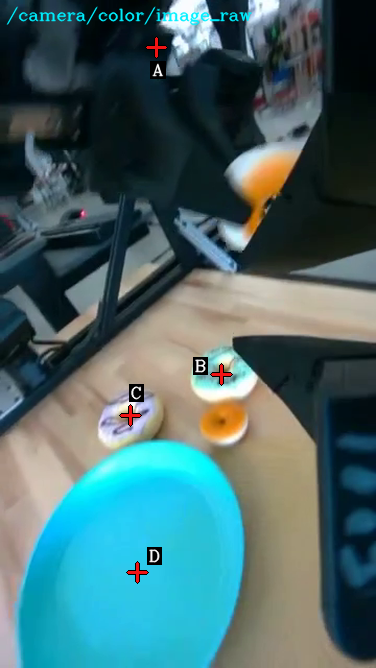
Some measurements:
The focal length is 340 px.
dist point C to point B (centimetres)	11.9
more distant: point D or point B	point B
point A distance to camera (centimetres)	16.6
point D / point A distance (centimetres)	36.7
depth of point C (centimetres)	39.7
